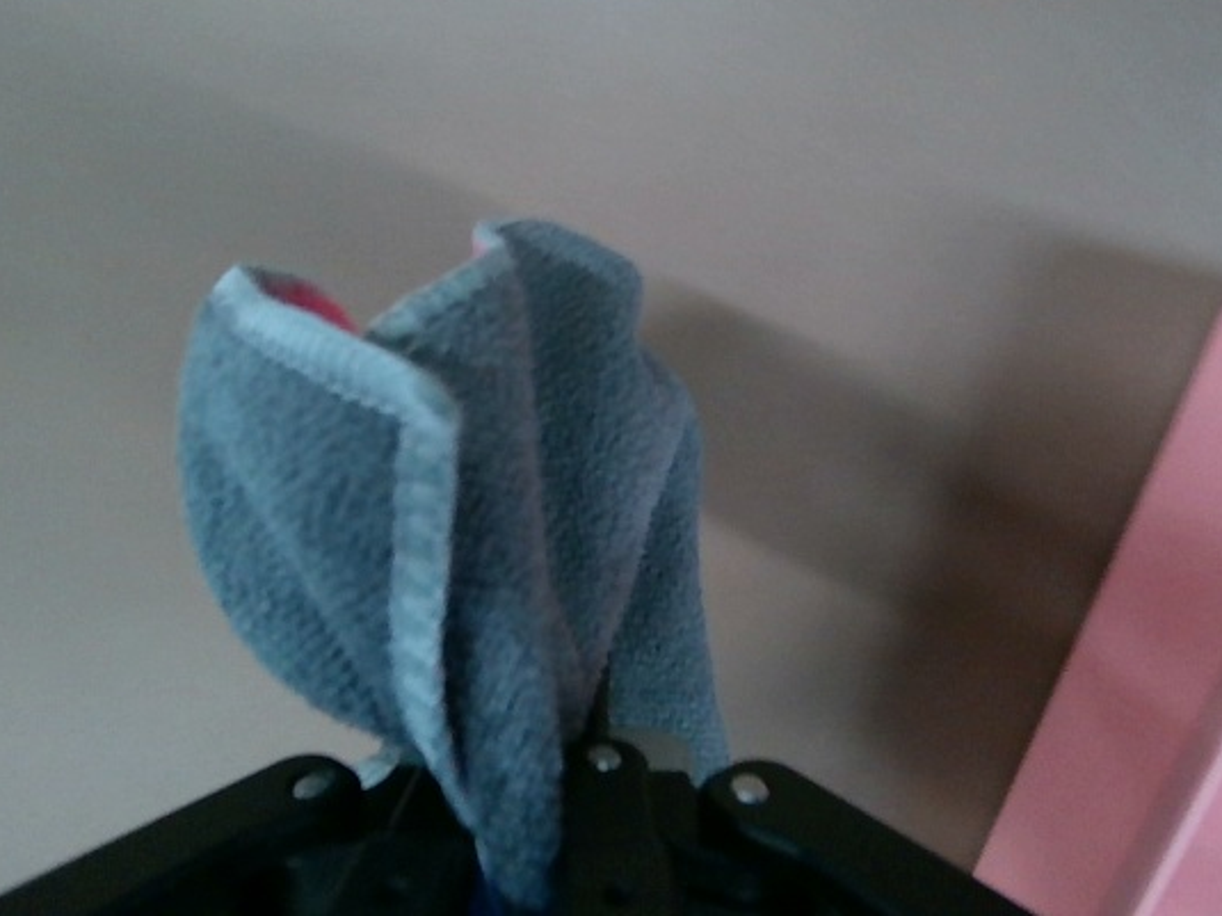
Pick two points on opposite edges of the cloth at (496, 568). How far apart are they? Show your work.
Actual size ≈ 9.0 cm
Edge pixels: (227, 616), (695, 533)
Size in the image = √((695 - 227)² + (616 - 533)²) = 475 px
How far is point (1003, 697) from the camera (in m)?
0.305
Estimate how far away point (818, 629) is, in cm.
31.2
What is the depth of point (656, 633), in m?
0.174
